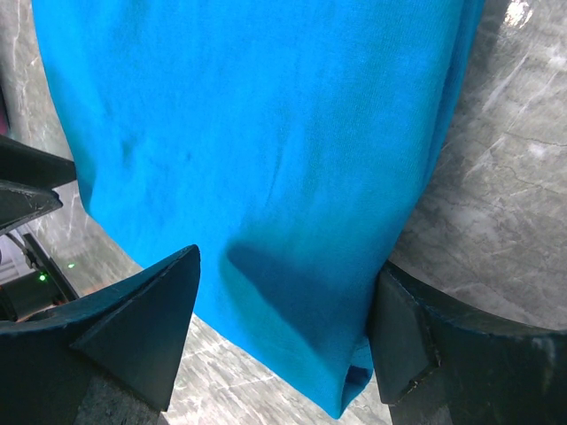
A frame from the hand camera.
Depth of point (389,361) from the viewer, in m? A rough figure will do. 0.10
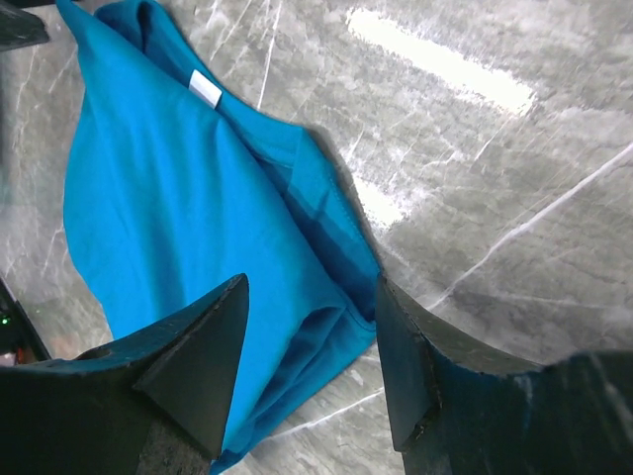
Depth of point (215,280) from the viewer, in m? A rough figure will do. 0.23
